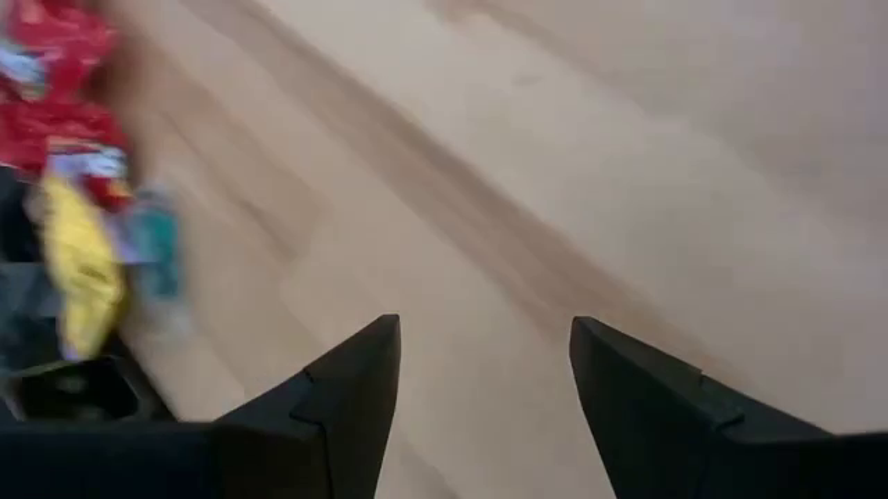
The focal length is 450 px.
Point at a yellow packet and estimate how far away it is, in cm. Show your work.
Pixel: (81, 255)
Edges: (67, 180), (100, 348)
Apparent size = sqrt((100 - 67)^2 + (348 - 180)^2) = 171 px
Physical size ≈ 8.2 cm
Distance = focal length * physical size / apparent size = 450 * 8.2 / 171 = 21.6 cm
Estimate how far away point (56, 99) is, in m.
0.220
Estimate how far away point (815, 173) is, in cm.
11.3
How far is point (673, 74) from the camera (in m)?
0.126
